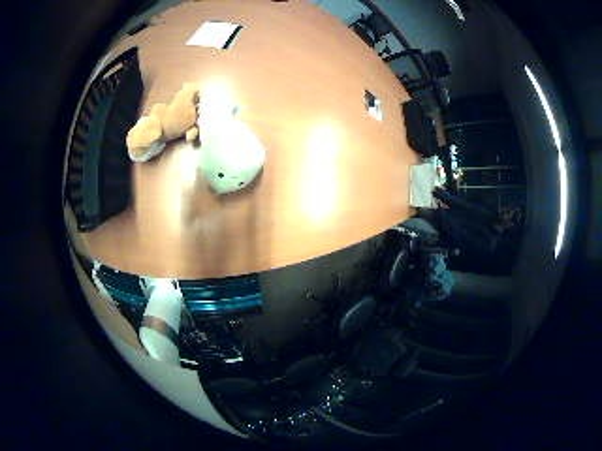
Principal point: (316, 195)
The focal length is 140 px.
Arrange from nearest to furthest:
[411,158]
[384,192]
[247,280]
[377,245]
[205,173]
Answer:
1. [205,173]
2. [247,280]
3. [384,192]
4. [411,158]
5. [377,245]

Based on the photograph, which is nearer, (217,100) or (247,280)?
(217,100)

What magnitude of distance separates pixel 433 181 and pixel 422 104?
2.601 m

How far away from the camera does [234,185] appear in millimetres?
238

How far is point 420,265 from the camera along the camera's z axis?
5.286ft

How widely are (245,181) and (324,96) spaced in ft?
1.408

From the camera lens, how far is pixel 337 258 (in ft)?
5.211

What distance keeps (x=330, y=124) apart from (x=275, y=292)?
1445mm

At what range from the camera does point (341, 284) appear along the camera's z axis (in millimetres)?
1634

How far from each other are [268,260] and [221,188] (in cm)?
22.9

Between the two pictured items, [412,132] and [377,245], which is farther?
[377,245]

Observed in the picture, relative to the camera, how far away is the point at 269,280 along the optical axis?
1110mm

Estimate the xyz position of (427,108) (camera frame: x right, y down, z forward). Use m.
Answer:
(2.290, -1.737, 2.116)

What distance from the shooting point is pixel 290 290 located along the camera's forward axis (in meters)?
1.225

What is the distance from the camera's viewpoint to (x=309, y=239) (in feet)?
1.399

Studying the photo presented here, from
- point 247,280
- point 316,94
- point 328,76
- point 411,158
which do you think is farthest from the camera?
point 411,158

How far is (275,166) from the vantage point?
1.186 feet

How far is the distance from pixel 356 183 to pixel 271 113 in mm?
402

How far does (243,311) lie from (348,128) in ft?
2.514

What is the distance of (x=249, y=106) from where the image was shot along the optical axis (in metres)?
0.310

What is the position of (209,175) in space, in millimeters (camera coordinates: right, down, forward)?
(-187, -28, 205)

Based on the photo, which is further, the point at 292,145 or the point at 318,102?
the point at 318,102

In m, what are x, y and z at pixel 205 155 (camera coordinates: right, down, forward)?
(-0.187, -0.062, 0.192)
